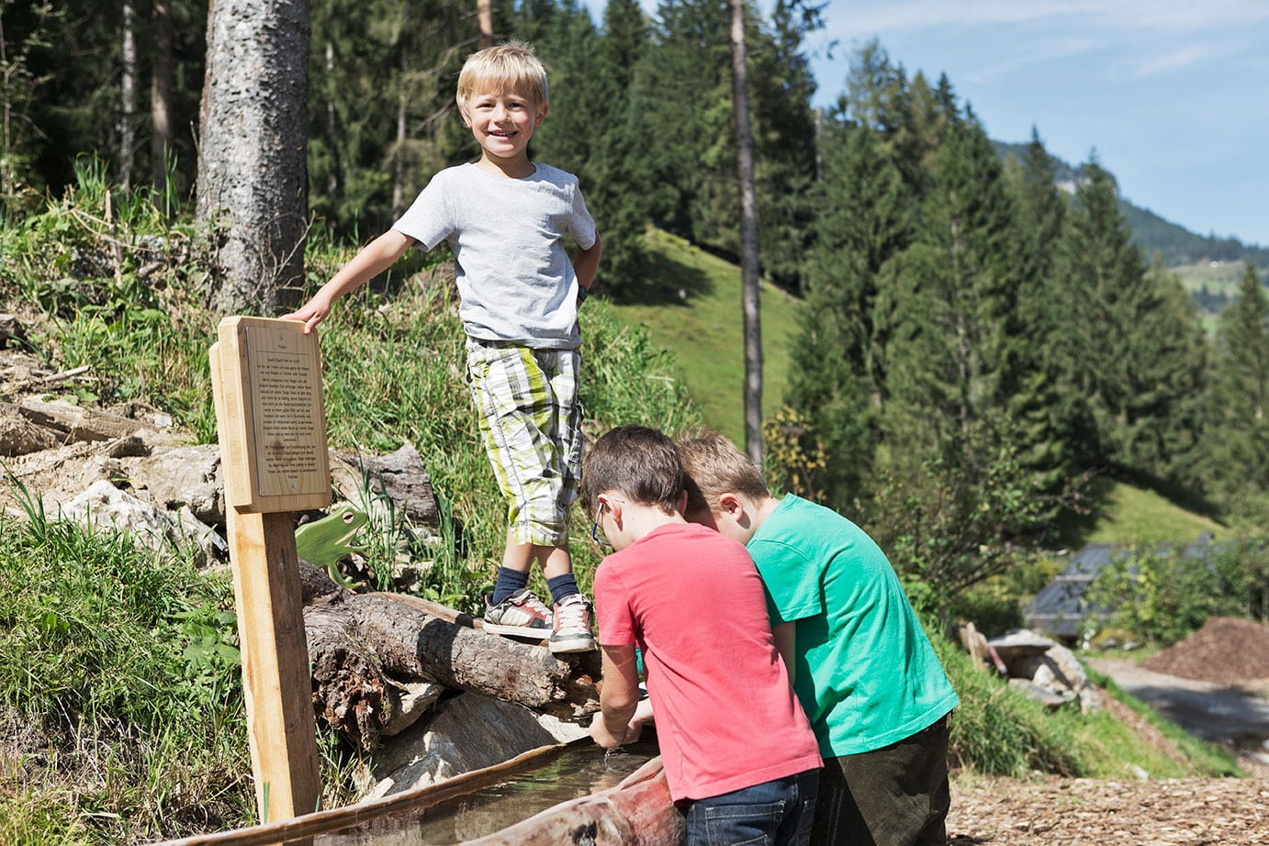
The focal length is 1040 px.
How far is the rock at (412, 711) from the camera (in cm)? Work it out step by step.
Opposite edges: (381, 735), (436, 683)
Real size ≈ 24.5 cm
Size in the image = √((436 - 381)² + (735 - 683)²) = 76 px
Depth = focal length × real size / size in the image = 1040 × 24.5 / 76 = 335.3 cm
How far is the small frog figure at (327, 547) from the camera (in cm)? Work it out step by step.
Opposite edges: (347, 506), (348, 589)
Real size ≈ 30.1 cm
Size in the image = √((348 - 347)² + (589 - 506)²) = 83 px
Depth = focal length × real size / size in the image = 1040 × 30.1 / 83 = 377.2 cm
